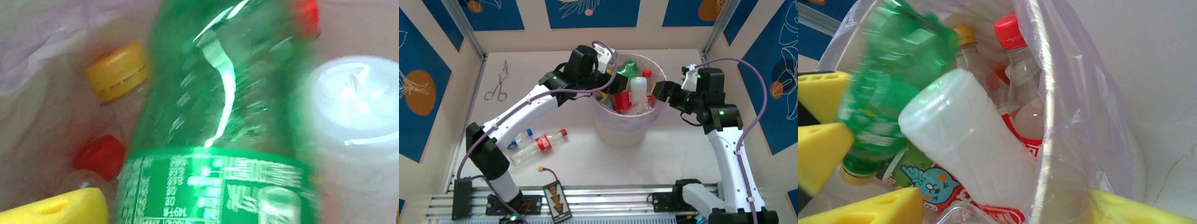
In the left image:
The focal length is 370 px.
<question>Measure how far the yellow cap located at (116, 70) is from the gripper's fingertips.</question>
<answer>10 cm.</answer>
